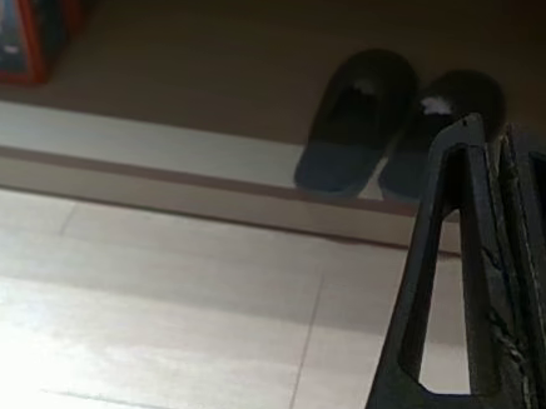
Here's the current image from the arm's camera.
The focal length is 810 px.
- Range to the slippers at (360, 118), in inches?
- 39.3 inches.
- Find the depth of the surface at (95, 240). Report lengths in inches.
- 39.5 inches.
- At what distance from the camera does the surface at (139, 324) appear, in inches?
- 36.3 inches.
- Give me the range from the camera to the surface at (299, 105). Report lengths in inches.
- 41.2 inches.
- What depth does the camera see the surface at (238, 59) at, in inches?
- 43.7 inches.
- Tell me if the surface at (100, 340) is beyond 50 inches from the camera.
- No.
- How far off is the surface at (49, 372) from whoever took this picture, in inches?
- 34.8 inches.
- what is distance of the surface at (365, 244) to the camera
Report lengths in inches.
- 38.8 inches.
